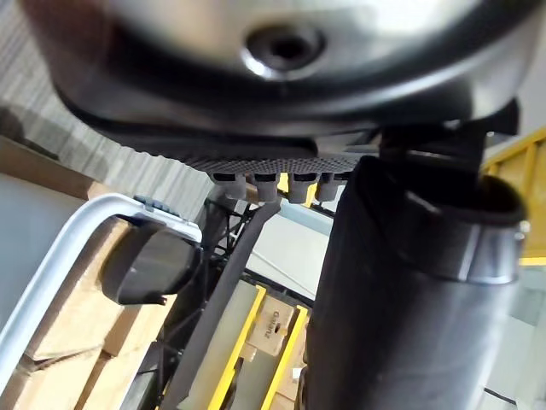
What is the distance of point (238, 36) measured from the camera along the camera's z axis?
0.134ft

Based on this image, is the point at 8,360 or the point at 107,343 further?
the point at 107,343

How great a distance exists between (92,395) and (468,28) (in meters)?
0.807

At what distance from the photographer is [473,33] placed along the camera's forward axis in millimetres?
39

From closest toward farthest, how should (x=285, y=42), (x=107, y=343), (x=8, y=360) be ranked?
(x=285, y=42) → (x=8, y=360) → (x=107, y=343)

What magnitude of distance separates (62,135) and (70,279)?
2.364 ft

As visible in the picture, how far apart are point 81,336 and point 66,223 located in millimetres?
218

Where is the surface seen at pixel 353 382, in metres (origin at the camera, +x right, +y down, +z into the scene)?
(0.017, 0.039, 0.062)

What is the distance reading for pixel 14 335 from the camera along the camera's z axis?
0.341m

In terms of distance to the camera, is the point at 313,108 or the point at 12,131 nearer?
the point at 313,108

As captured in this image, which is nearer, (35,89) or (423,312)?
(423,312)

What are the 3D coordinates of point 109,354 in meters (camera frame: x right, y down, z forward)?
(-0.389, 0.298, 0.566)

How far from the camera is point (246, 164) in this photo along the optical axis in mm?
80

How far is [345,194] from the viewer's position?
65mm

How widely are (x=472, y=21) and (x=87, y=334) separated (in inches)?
23.96

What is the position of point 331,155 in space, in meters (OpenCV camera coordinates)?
(0.012, -0.017, 0.068)

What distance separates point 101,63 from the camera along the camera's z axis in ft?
0.143

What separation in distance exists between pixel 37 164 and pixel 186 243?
391 millimetres

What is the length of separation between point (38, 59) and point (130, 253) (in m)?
0.712

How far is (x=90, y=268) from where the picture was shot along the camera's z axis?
0.386 meters

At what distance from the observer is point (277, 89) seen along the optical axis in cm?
4.7

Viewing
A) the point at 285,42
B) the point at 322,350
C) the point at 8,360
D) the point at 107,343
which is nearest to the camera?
the point at 285,42

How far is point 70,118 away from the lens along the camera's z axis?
83.8cm
